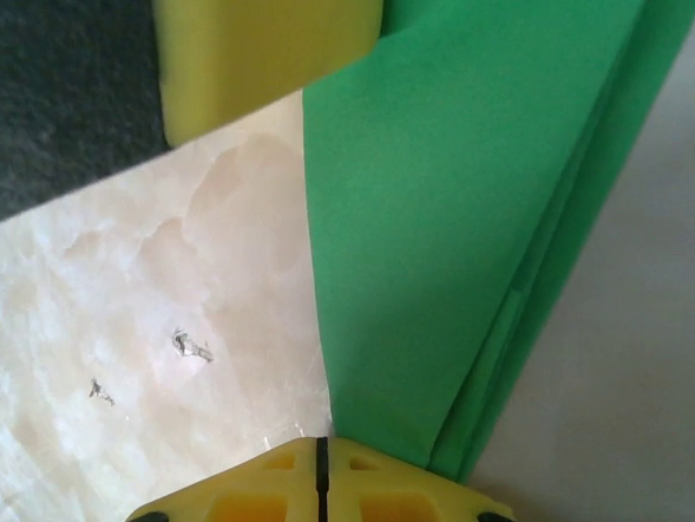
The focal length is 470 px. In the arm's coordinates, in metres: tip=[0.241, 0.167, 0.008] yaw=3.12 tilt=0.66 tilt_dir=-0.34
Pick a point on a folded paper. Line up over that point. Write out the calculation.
Folded paper: at (453, 213)
Where the gripper would land: (331, 459)
Gap right in the image ≈ 0.023 m
Gap up in the image ≈ 0.052 m
Image right, in the arm's axes = (cos(yaw), sin(yaw)) = (cos(3.12), sin(3.12)) = (-1.000, 0.022)
Image up, in the arm's axes = (-sin(yaw), cos(yaw)) = (-0.022, -1.000)
Move = gap right × image right + gap up × image up = 0.023 × (-1.000, 0.022) + 0.052 × (-0.022, -1.000) = (-0.024, -0.051) m
Target = tip + move = (0.241, 0.167) + (-0.024, -0.051) = (0.217, 0.116) m
Length of the move = √((-0.024)² + (-0.051)²) = 0.056 m
Lined up to begin with (within 0.02 m)? 0.056 ≥ 0.02, so no
